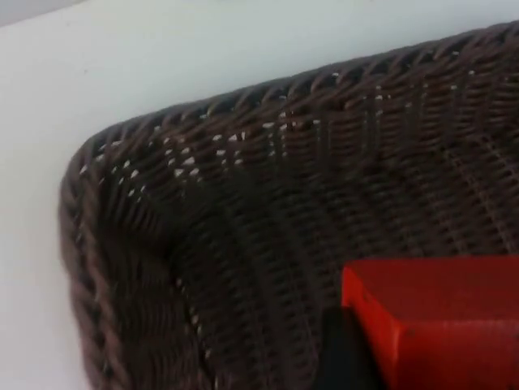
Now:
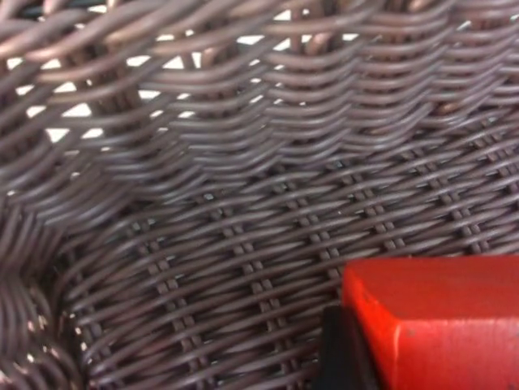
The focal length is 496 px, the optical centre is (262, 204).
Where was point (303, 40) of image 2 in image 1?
[293, 124]
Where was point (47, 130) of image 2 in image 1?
[175, 170]
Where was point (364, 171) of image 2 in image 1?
[338, 192]
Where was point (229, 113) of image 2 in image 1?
[259, 160]
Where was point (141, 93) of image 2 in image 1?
[217, 151]
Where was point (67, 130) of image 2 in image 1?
[183, 170]
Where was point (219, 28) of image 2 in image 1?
[253, 122]
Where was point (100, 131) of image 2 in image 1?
[197, 170]
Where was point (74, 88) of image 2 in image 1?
[188, 150]
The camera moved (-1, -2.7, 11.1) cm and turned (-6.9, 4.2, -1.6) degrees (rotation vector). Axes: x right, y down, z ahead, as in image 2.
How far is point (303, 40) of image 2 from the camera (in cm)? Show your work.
Match in image 1: (293, 124)
Lens distortion: small
Without the rotation = (293, 124) rotated by (6.9, -4.2, 1.6) degrees = (260, 62)
Shift in x = 260 − 303 = -43 px
Pixels from centre = 260 − 262 = -2 px
Depth = (focal length × move right − pixels from centre × move ahead) / shift = (496 × (-1) − (-2) × 11.1) / (-43) = (-496 − (-22.2)) / (-43) = -473.8 / (-43) = 11.0 cm
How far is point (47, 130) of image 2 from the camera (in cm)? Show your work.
Match in image 1: (175, 170)
Lens distortion: small
Without the rotation = (175, 170) rotated by (6.9, -4.2, 1.6) degrees = (137, 105)
Shift in x = 137 − 47 = 90 px
Pixels from centre = 137 − 262 = -125 px
Depth = (focal length × move right − pixels from centre × move ahead) / shift = (496 × (-1) − (-125) × 11.1) / 90 = (-496 − (-1387.5)) / 90 = 891.5 / 90 = 9.9 cm
